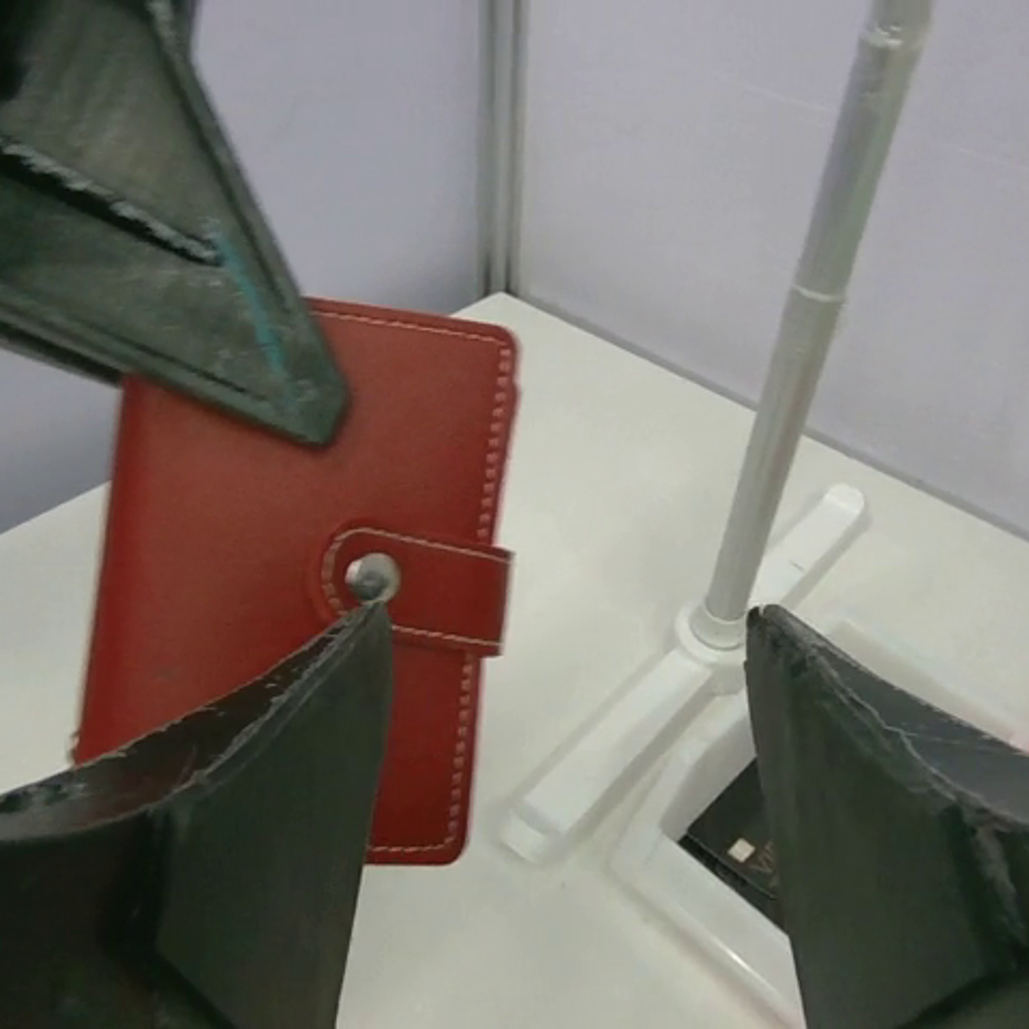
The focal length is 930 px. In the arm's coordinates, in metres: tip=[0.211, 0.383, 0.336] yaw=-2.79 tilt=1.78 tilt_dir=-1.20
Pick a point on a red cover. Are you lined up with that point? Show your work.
Red cover: pixel (249, 513)
Spot straight below the gripper: below the picture
Gap right in the picture ≈ -0.058 m
Gap up in the picture ≈ 0.025 m
Picture right, in the arm's axes = (cos(yaw), sin(yaw)) = (cos(-2.79), sin(-2.79)) = (-0.939, -0.344)
Picture up, in the arm's axes = (-sin(yaw), cos(yaw)) = (0.344, -0.939)
Move = gap right * picture right + gap up * picture up = -0.058 * (-0.939, -0.344) + 0.025 * (0.344, -0.939) = (0.063, -0.004) m
Target = tip + move = (0.211, 0.383) + (0.063, -0.004) = (0.274, 0.379) m
Length of the move = sqrt(0.063^2 + (-0.004)^2) = 0.063 m
Lined up (within 0.02 m)? 0.063 >= 0.02, so no
